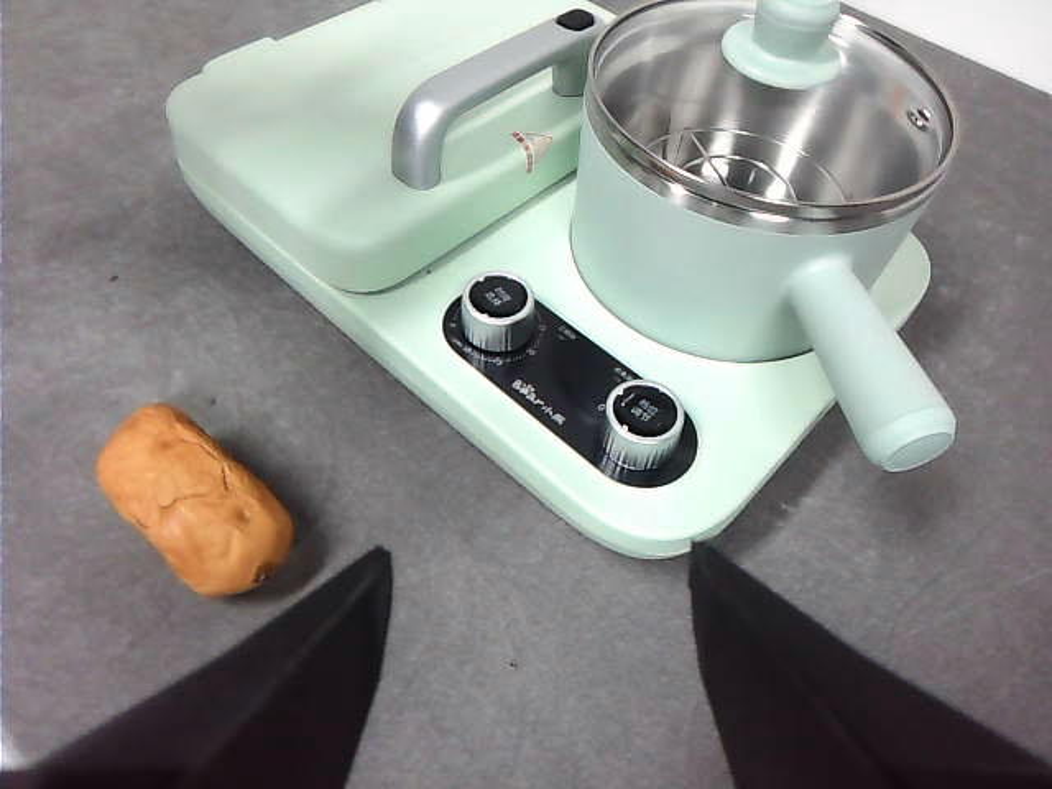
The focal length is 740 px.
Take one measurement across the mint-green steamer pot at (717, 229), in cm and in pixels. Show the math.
Physical size ~ 14.9 cm
Edges: (571, 235), (908, 235)
Size in the image = 908 - 571 = 337 px
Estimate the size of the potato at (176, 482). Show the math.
Physical size ~ 9.1 cm
Edges: (121, 424), (264, 576)
Size in the image = sqrt((264 - 121)**2 + (576 - 424)**2) = 209 px
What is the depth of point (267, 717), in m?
0.078
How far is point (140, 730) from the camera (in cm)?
7.2
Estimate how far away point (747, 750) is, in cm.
9.8
